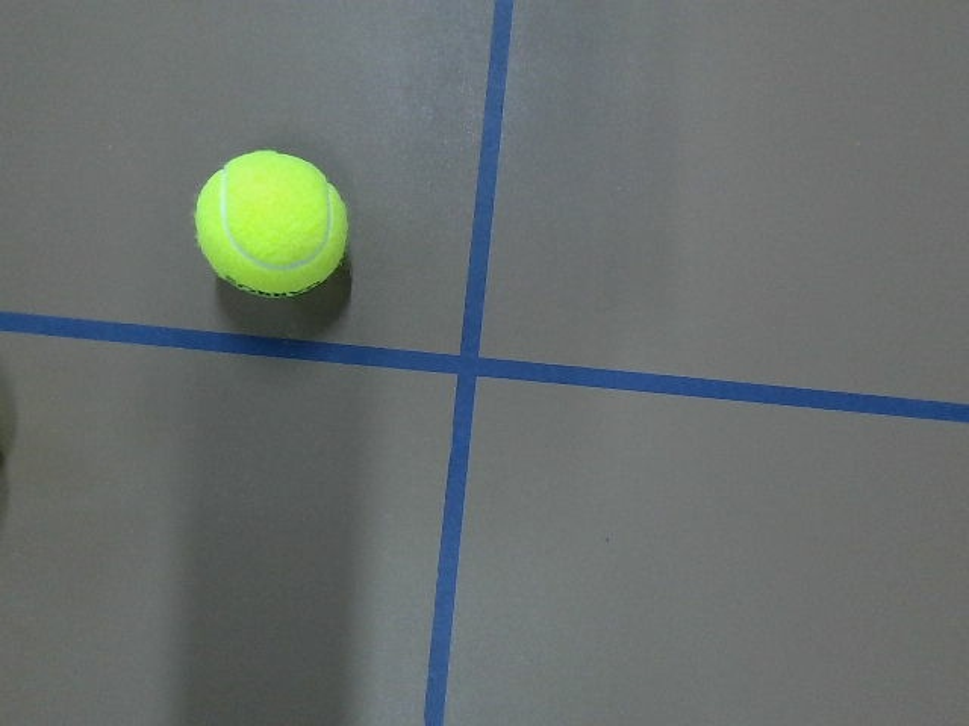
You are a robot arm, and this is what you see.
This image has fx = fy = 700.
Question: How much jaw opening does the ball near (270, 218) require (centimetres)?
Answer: 6.6 centimetres

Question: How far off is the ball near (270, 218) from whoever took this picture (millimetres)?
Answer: 305 millimetres

